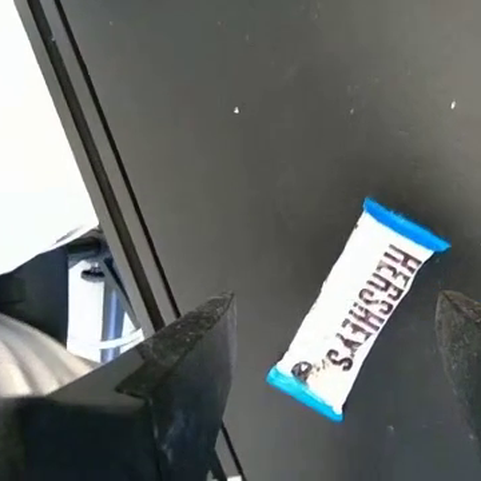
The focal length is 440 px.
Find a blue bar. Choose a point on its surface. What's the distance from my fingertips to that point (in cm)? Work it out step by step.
Where the fingertips would meet: pixel (343, 311), depth ≈ 10.9 cm
Blue bar: pixel (358, 307), depth ≈ 15.5 cm
Forward = object depth − fingertip depth = 15.5 − 10.9 = 4.6 cm
Right of the fingertips ≈ 1.0 cm
Down from the fingertips ≈ 0.6 cm
Distance = √(forward² + right² + down²) = √(4.6² + 1.0² + 0.6²) = 4.7 cm
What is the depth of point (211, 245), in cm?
18.3
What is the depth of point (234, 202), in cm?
17.9
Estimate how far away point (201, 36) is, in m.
0.18
